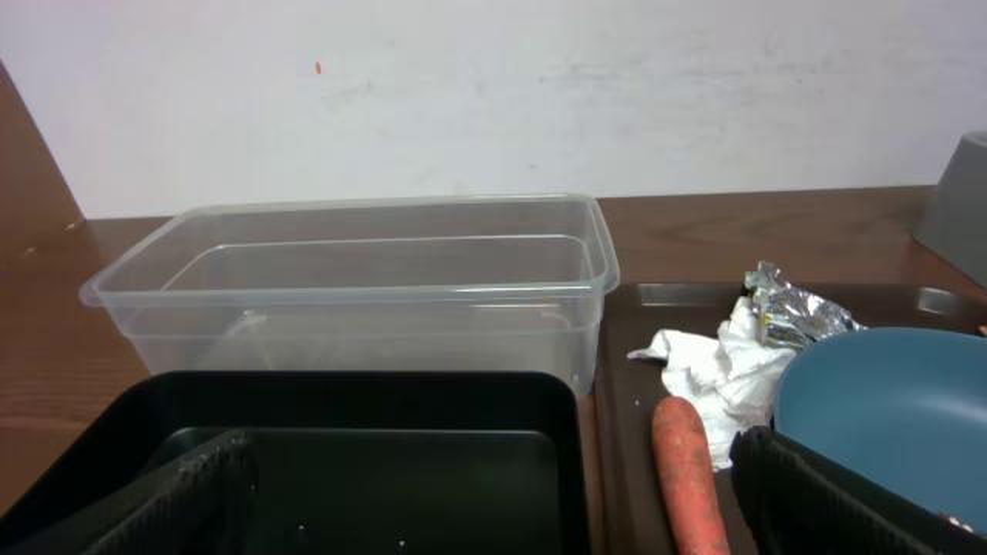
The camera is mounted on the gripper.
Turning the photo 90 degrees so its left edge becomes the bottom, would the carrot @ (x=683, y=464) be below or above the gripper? above
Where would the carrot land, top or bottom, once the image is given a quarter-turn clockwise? bottom
